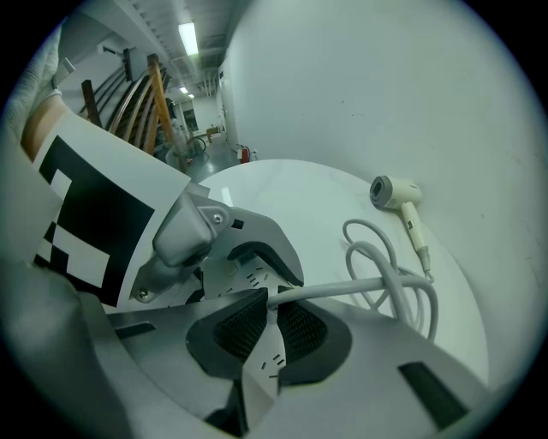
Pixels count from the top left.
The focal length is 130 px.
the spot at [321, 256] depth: 7.3 inches
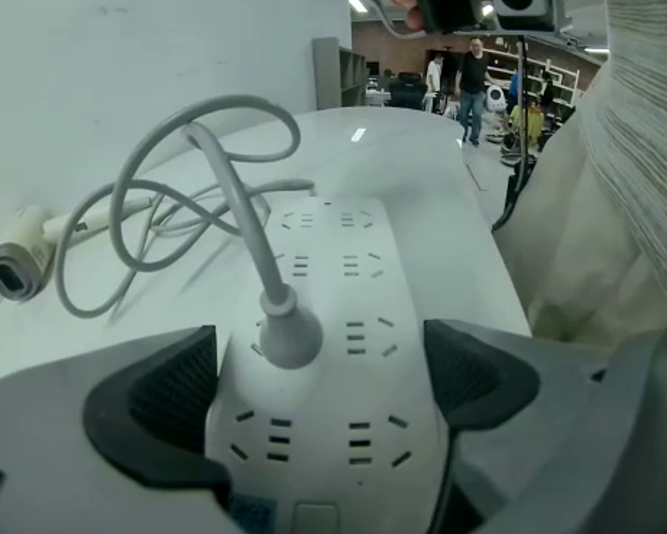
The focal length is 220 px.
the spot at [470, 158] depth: 80.6 inches
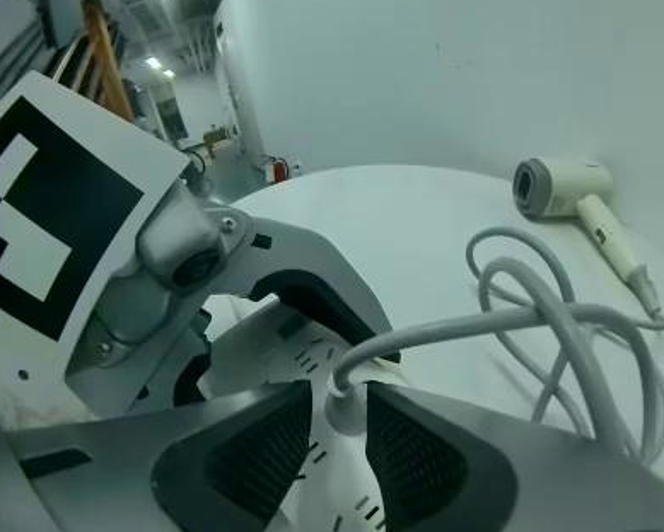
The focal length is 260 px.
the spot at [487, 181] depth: 14.1 inches
